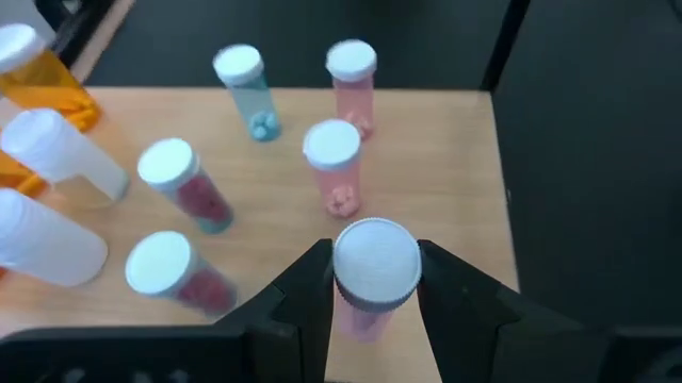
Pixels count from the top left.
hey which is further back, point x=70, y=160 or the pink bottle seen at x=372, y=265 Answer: Point x=70, y=160
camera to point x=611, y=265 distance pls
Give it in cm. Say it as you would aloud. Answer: Twenty-one centimetres
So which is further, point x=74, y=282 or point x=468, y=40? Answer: Point x=468, y=40
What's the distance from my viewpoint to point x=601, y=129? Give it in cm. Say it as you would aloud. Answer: Twenty-seven centimetres
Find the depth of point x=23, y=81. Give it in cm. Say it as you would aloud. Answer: Twenty-two centimetres
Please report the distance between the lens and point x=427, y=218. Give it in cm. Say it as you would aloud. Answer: Nineteen centimetres
